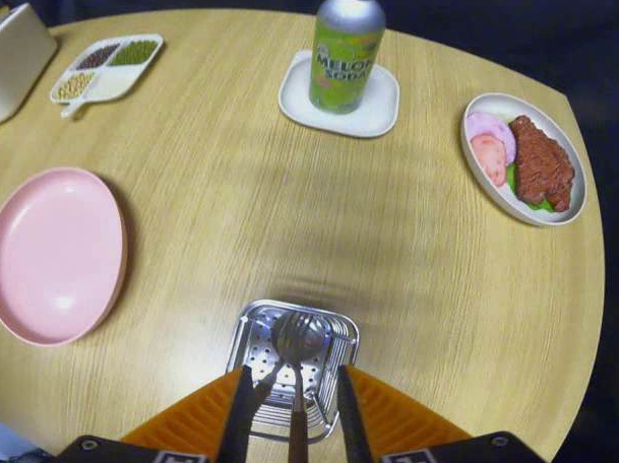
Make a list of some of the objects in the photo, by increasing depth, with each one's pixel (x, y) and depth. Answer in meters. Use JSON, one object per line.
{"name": "brown fried meat", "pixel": [544, 171], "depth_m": 0.305}
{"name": "white divided plate", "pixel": [109, 82], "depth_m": 0.349}
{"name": "white divided plate", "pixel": [507, 107], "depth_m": 0.350}
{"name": "white divided plate", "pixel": [377, 112], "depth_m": 0.352}

